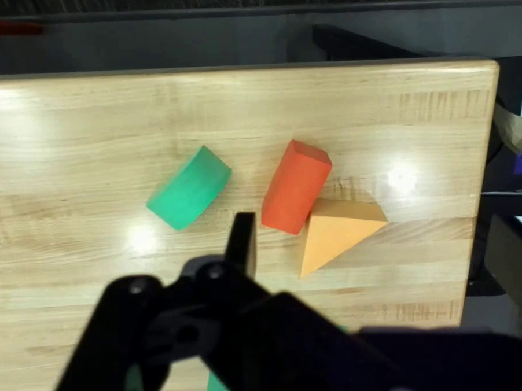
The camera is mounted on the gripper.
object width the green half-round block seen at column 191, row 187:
3.9cm
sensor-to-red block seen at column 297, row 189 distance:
36.5cm
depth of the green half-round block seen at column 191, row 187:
36.1cm
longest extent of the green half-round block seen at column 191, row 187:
7.5cm
